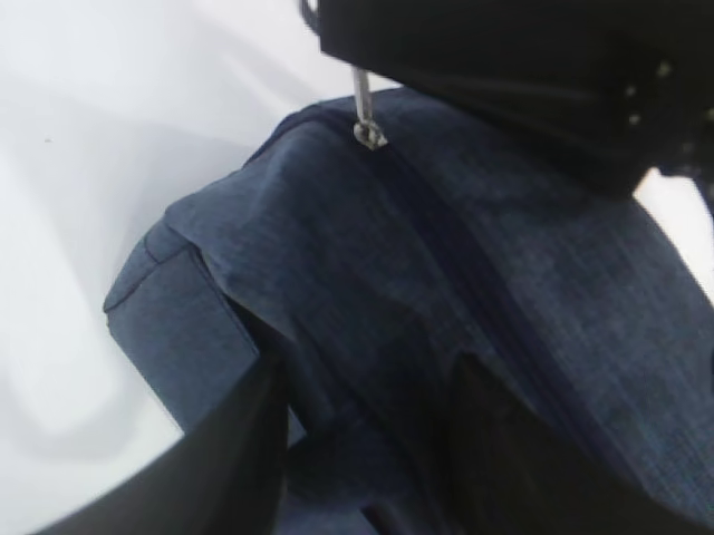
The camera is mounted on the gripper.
**Question:** How far into the scene is point (x=30, y=288), counting from the camera?
1: 0.135 meters
2: 0.232 meters
3: 0.397 meters
4: 0.679 meters
**Answer:** 2

**Question:** Which one's nearer, point (x=153, y=512) or point (x=147, y=127)?
1: point (x=153, y=512)
2: point (x=147, y=127)
**Answer:** 1

**Question:** Along the viewing direction, how far away is point (x=619, y=490)?
1: 0.022 meters
2: 0.012 meters
3: 0.071 meters
4: 0.040 meters
**Answer:** 3

**Question:** Tell me the distance from the camera to point (x=117, y=421).
1: 0.411 meters
2: 0.241 meters
**Answer:** 2

